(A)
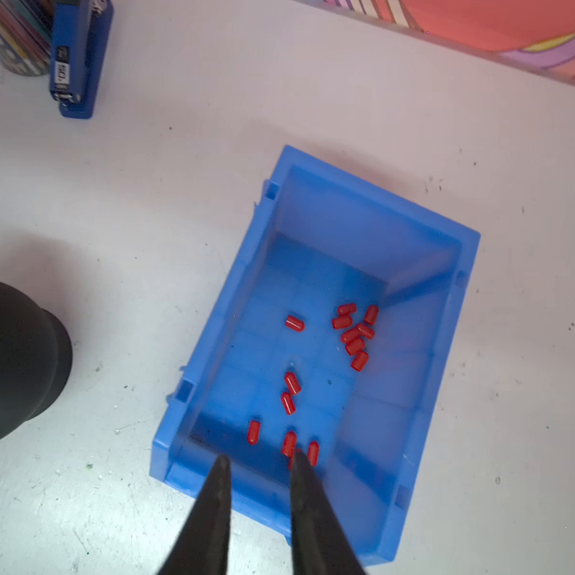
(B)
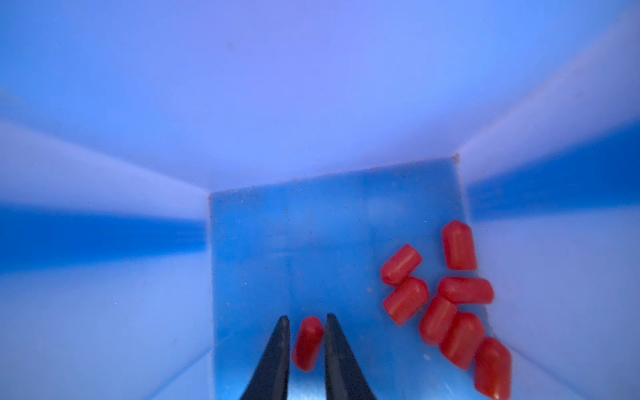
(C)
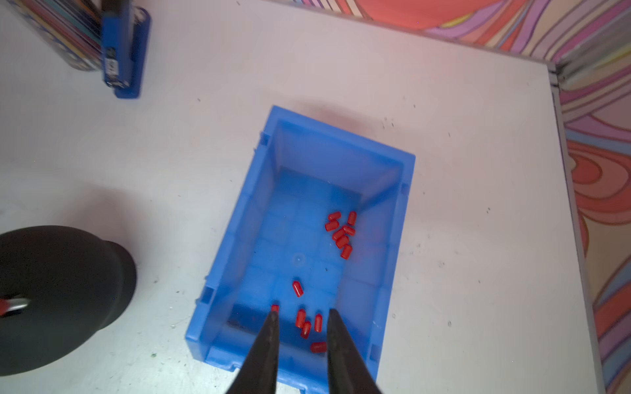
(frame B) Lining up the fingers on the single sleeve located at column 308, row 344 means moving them 0.1cm to the left and 1.4cm down.
